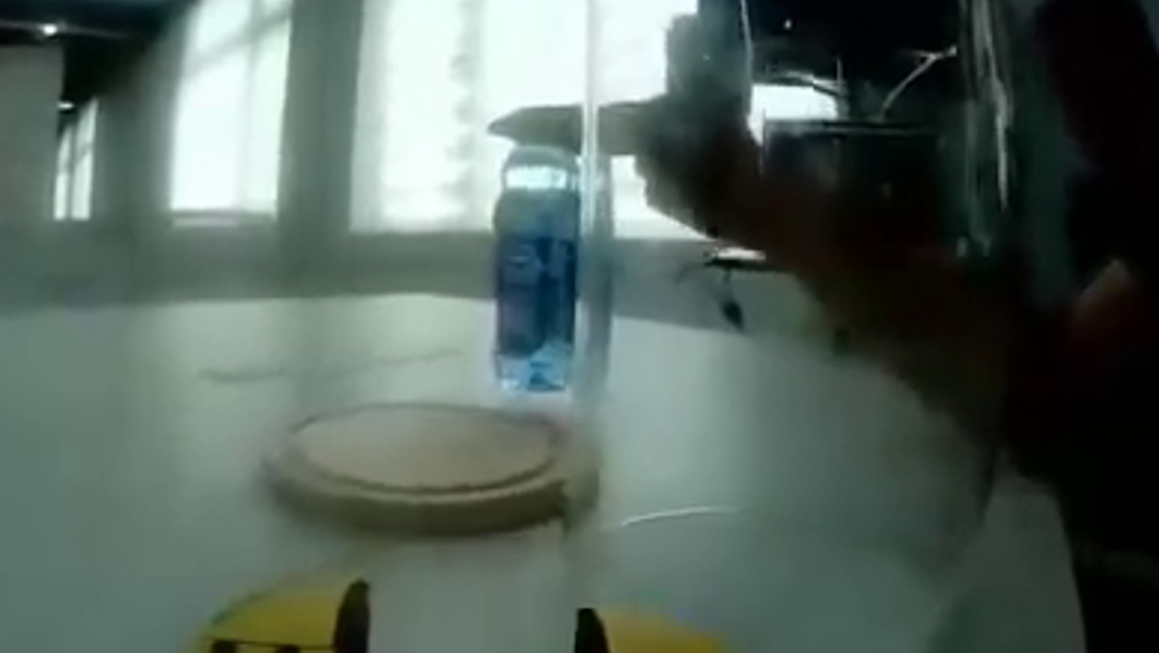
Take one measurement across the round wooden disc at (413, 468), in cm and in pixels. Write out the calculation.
True size ≈ 15.2 cm
Edges: (269, 468), (576, 468)
Size in the image = 576 - 269 = 307 px
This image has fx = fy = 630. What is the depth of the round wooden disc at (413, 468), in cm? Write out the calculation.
Distance from the camera = focal length · true size / size in the image = 630 · 15.2 / 307 = 31.2 cm
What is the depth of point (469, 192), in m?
1.97
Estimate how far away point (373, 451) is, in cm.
31.4
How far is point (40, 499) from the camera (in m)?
0.24
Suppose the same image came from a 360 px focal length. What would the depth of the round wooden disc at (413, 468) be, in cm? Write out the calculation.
Distance from the camera = focal length · true size / size in the image = 360 · 15.2 / 307 = 17.8 cm
